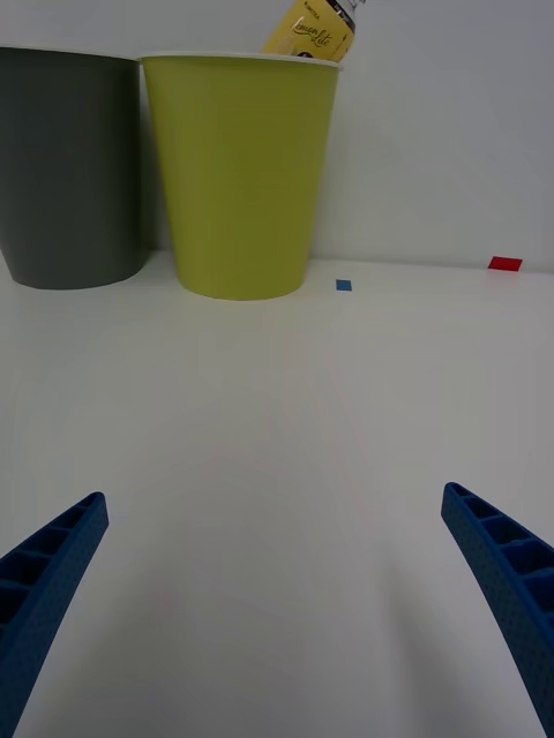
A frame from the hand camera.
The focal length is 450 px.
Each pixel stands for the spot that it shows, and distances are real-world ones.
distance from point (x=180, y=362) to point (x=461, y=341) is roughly twenty-seven centimetres
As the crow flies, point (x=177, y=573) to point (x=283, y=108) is thirty-nine centimetres.
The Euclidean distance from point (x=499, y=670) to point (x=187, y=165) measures forty-five centimetres.
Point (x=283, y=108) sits forty centimetres from the camera.
